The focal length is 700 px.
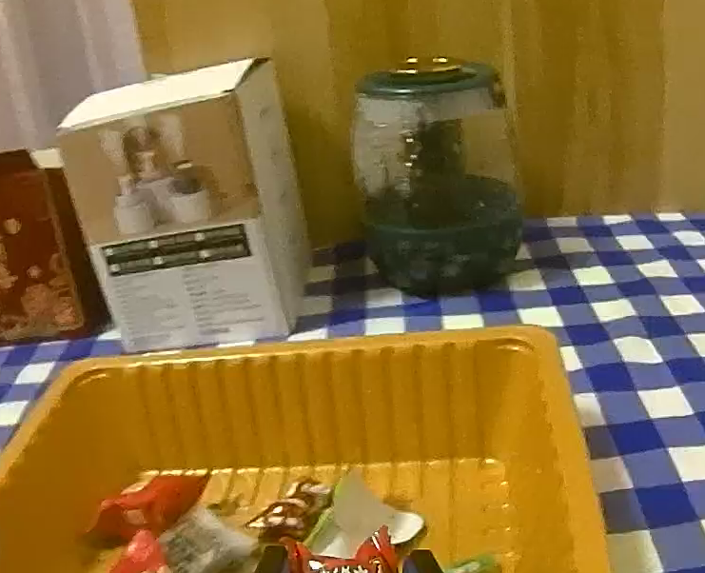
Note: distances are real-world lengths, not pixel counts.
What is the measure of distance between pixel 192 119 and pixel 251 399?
0.189 m

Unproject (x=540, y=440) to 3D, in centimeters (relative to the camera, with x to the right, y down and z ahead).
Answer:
(8.3, 6.6, 29.9)

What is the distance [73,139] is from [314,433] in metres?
0.260

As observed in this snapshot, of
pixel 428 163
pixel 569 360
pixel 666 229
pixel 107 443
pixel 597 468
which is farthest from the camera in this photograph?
pixel 666 229

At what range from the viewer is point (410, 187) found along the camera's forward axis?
498 millimetres

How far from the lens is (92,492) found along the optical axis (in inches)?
14.22

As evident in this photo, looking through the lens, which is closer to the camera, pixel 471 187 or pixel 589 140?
pixel 471 187

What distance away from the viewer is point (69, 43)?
137.6cm

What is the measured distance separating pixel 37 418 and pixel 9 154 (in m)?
0.235

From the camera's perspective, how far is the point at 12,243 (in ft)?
1.709

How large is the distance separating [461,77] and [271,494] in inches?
12.21

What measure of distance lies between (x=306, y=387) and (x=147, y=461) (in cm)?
10.8

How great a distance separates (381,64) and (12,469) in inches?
16.81

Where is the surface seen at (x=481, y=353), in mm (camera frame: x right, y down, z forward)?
(65, 33, 354)

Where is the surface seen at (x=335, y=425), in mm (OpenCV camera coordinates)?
(-9, 74, 373)

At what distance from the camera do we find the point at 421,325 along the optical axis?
501 millimetres

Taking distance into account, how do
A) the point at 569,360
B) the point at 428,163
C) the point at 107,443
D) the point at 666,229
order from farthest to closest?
the point at 666,229
the point at 428,163
the point at 569,360
the point at 107,443

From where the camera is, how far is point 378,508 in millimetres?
332

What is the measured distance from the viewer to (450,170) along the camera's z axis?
495mm

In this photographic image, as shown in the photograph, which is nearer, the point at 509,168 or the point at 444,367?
the point at 444,367

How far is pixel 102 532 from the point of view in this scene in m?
0.336

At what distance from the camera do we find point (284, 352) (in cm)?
36.8
